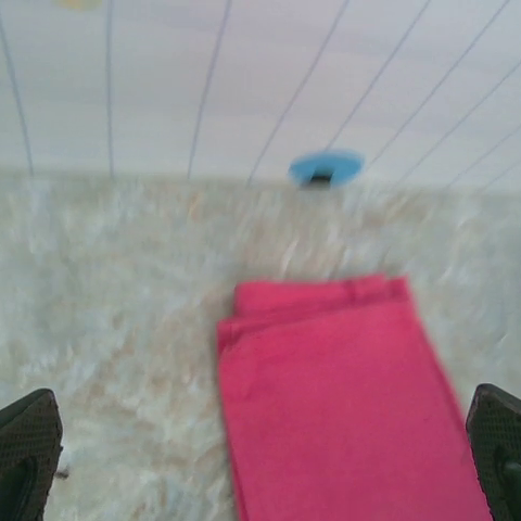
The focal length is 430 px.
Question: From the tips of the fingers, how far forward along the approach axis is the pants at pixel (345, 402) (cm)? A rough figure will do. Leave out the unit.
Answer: 22

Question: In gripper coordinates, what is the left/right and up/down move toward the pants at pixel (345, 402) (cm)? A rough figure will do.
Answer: right by 8, down by 22

